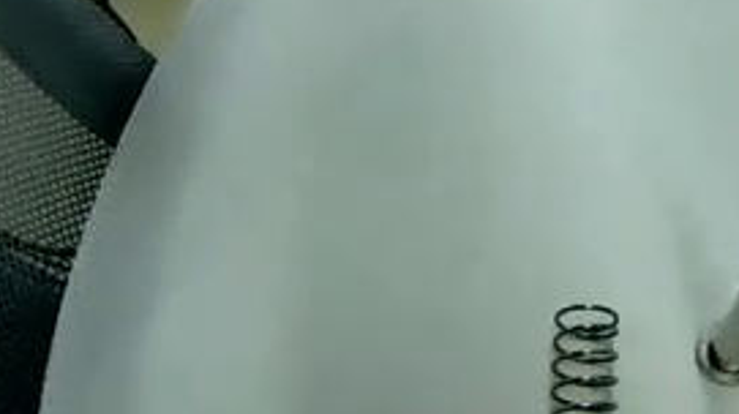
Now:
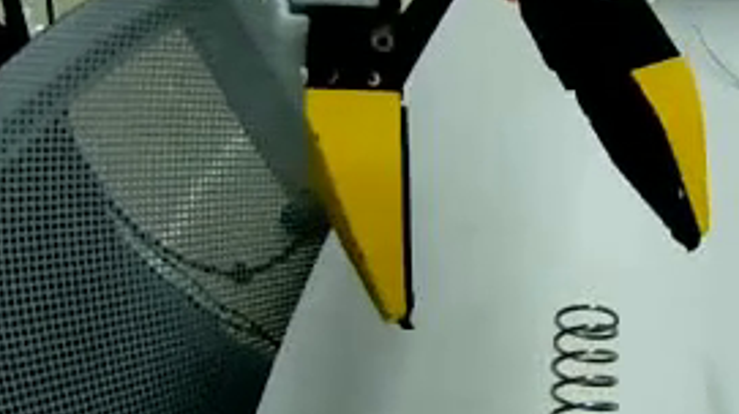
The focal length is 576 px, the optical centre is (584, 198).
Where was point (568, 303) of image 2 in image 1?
[415, 145]
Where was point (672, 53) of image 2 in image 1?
moved
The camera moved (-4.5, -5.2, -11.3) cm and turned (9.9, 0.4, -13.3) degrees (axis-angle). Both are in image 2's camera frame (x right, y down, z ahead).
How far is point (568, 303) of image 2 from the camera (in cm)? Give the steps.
Match in image 1: (415, 145)
Lens distortion: small
Without the rotation = (415, 145) rotated by (-9.9, -0.4, 13.3) degrees = (417, 206)
Parallax in x = 417 - 568 = -151 px
Pixels from centre = 417 - 584 = -167 px
Depth = (focal length · move right - pixels from centre · move ahead) / parallax = (576 · (-4.5) - (-167) · (-11.3)) / (-151) = (-2592 - 1887.1) / (-151) = -4479.1 / (-151) = 29.7 cm
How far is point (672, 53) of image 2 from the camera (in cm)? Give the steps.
Match in image 1: it moved, so can't triangulate
Depth by eye ≈ 15.1 cm
